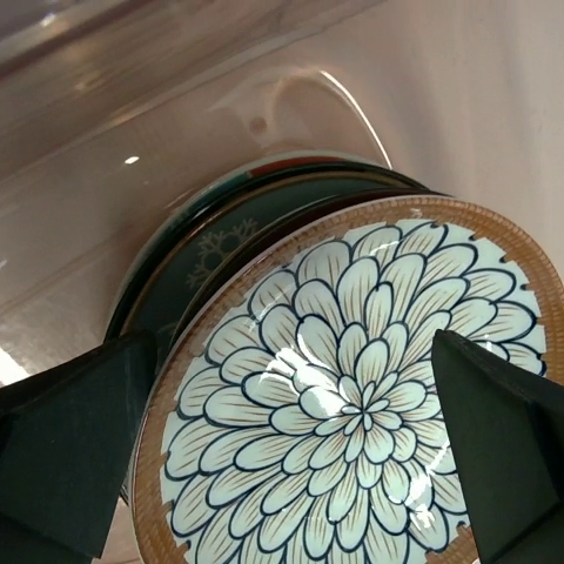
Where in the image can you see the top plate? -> (294, 358)
